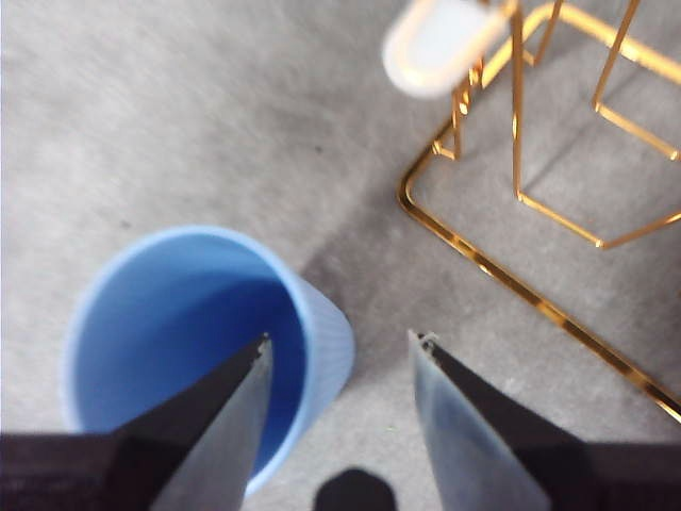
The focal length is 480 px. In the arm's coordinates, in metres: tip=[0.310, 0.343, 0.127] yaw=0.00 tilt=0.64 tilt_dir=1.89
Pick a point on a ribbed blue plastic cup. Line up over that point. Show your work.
Ribbed blue plastic cup: at (176, 303)
Going straight down, the gripper lands at: (395, 356)
Gap right in the image ≈ -0.075 m
Gap up in the image ≈ 0.018 m
Image right, in the arm's axes = (cos(yaw), sin(yaw)) = (cos(0.00), sin(0.00)) = (1.000, 0.000)
Image up, in the arm's axes = (-sin(yaw), cos(yaw)) = (0.000, 1.000)
Move = gap right × image right + gap up × image up = -0.075 × (1.000, 0.000) + 0.018 × (0.000, 1.000) = (-0.075, 0.018) m
Target = tip + move = (0.310, 0.343) + (-0.075, 0.018) = (0.235, 0.361) m
Distance to move = √((-0.075)² + 0.018²) = 0.077 m
Lined up already (within 0.02 m)? 0.077 ≥ 0.02, so no
